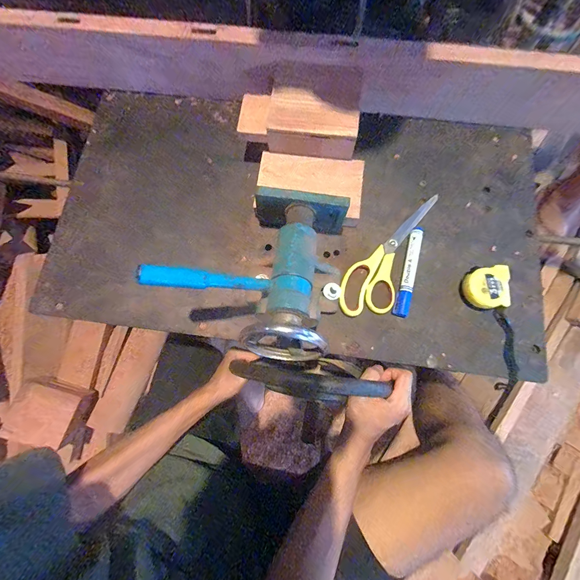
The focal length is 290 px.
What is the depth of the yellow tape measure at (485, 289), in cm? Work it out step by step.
Opposite edges: (460, 288), (510, 288)
Physical size across the view ≈ 7.2 cm
Size in pixels = 510 − 460 = 50 px
Distance from the camera = focal length × physical size ÷ size in pixels = 290 × 7.2 ÷ 50 = 41.8 cm
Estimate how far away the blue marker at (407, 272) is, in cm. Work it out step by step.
Opposite edges: (419, 227), (398, 317)
Physical size across the view ≈ 13.7 cm
Size in pixels = √((419 − 398)² + (317 − 227)²) = 92 px
Distance from the camera = focal length × physical size ÷ size in pixels = 290 × 13.7 ÷ 92 = 43.2 cm
